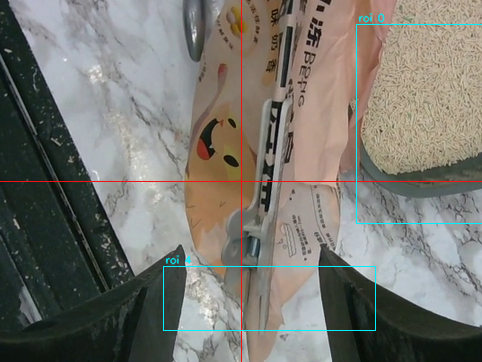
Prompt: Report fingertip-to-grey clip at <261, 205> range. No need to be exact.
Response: about 46 millimetres

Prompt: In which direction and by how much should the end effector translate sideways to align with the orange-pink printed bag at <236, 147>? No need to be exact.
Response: left by 12 millimetres

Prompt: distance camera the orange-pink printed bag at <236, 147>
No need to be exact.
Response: about 225 millimetres

